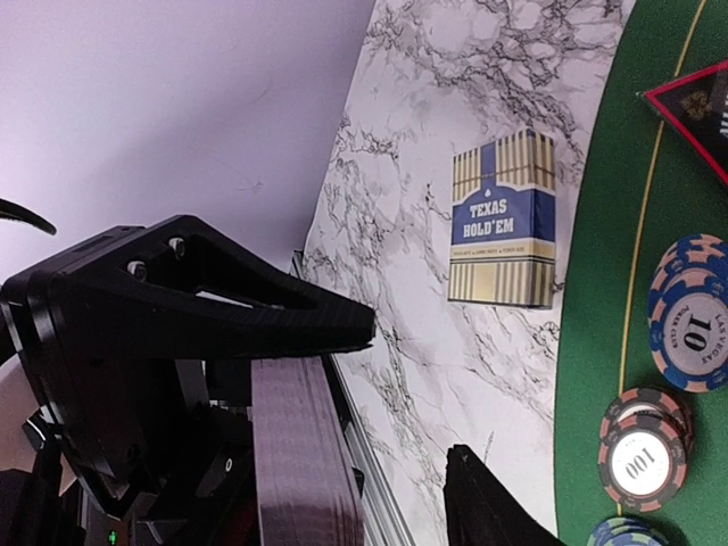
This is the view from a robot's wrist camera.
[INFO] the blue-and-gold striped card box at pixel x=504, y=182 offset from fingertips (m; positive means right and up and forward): (0.077, 0.045, 0.129)
